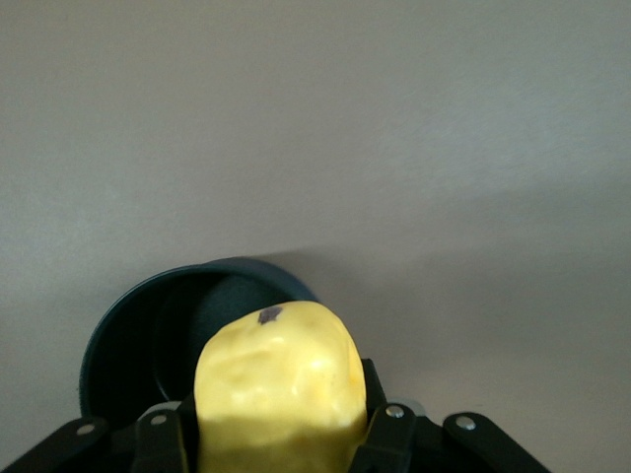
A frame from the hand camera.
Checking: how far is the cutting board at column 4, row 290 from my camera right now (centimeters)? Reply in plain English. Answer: I don't see a cutting board.
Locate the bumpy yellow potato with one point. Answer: column 278, row 393
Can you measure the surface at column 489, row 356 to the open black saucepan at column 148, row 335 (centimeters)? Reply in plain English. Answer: Taking depth into account, the surface at column 489, row 356 and the open black saucepan at column 148, row 335 are 27.6 cm apart.
